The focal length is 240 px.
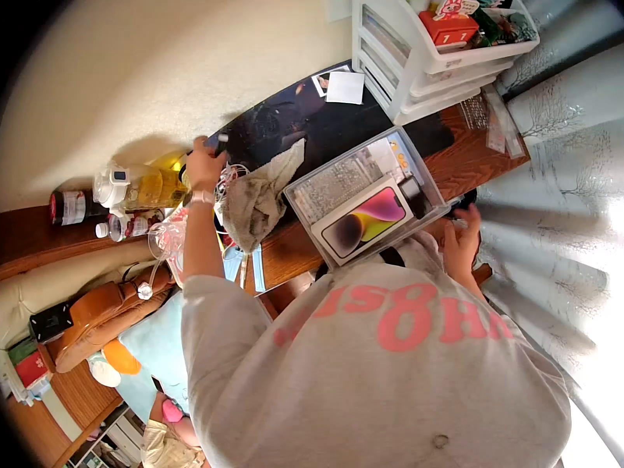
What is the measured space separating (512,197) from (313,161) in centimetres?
82.9

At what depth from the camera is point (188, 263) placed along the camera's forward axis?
1.169ft

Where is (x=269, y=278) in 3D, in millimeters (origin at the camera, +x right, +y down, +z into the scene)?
(-100, 102, 543)

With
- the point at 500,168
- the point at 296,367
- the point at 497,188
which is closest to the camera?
the point at 296,367

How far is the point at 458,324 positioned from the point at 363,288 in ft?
0.408

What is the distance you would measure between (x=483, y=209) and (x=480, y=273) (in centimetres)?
39.5

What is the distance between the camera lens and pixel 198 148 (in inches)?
15.78

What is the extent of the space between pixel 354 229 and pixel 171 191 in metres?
0.441

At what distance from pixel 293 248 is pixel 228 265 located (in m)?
0.168

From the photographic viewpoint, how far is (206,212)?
1.301ft

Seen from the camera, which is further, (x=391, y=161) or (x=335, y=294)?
(x=391, y=161)

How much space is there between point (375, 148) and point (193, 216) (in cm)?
35.5

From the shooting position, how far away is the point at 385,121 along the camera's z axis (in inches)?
18.47

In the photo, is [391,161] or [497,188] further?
[497,188]

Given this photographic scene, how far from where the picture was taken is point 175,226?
1.680 ft

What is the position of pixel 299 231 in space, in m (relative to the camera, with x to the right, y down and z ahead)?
(-0.027, -0.005, 0.521)

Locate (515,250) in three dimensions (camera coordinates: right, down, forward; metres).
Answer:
(0.930, 0.058, 0.801)

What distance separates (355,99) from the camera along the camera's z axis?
45.8 cm

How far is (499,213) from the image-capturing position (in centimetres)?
88.0

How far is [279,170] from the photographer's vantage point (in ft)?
1.637

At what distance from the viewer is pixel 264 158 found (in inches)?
20.20

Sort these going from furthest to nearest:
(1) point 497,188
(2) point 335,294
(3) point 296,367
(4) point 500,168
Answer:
(1) point 497,188, (4) point 500,168, (2) point 335,294, (3) point 296,367
